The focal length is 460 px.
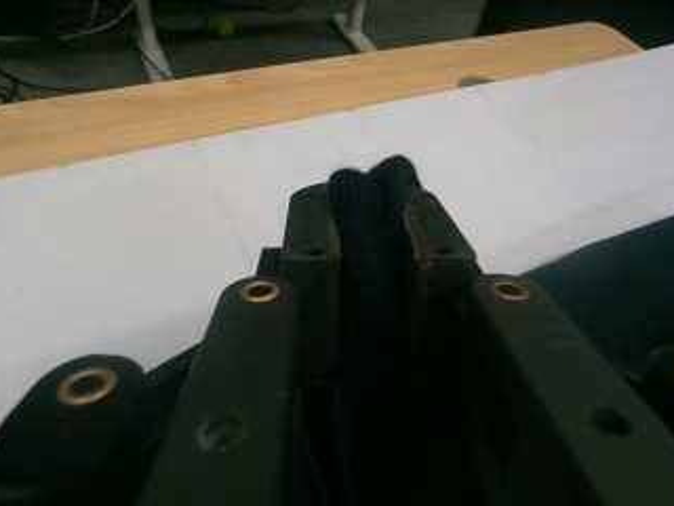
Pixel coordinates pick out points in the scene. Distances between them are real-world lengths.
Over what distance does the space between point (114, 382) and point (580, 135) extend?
399 millimetres

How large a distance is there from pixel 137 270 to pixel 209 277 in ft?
0.122

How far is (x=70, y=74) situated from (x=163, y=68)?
10.92 inches

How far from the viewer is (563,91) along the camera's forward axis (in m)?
0.408

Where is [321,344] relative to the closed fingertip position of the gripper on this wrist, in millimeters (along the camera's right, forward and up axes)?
(-7, -21, -22)

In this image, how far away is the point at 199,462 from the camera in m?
0.047

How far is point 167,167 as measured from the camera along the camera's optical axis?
28.7 centimetres

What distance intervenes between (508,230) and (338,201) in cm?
21.7

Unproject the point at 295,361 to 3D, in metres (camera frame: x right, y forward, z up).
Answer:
(-0.006, 0.063, -0.015)

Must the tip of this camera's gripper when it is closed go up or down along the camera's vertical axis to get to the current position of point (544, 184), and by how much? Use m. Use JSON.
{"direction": "up", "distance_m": 0.044}

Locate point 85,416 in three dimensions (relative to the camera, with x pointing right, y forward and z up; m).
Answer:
(-0.031, 0.056, -0.020)

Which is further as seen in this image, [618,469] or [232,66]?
[232,66]

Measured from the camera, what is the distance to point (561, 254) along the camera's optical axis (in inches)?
11.33

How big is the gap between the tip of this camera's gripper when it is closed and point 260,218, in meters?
0.173

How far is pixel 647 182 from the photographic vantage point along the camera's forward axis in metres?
0.345

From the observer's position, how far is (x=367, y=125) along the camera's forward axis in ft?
1.116

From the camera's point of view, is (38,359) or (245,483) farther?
(38,359)

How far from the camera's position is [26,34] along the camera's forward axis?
1.422 metres

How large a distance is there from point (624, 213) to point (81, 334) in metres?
0.346

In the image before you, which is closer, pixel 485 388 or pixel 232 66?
pixel 485 388

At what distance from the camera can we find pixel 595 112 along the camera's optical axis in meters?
0.394

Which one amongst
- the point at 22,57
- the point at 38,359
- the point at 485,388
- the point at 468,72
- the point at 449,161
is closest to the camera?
the point at 485,388

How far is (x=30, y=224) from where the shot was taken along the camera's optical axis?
24.7 cm

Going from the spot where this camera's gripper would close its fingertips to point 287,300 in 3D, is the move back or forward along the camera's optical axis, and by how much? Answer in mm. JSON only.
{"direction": "back", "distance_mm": 32}

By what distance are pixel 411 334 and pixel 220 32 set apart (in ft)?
5.895

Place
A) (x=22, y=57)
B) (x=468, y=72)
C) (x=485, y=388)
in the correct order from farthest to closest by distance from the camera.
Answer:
(x=22, y=57)
(x=468, y=72)
(x=485, y=388)

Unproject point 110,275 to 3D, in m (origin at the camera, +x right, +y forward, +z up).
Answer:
(-0.117, 0.235, -0.011)
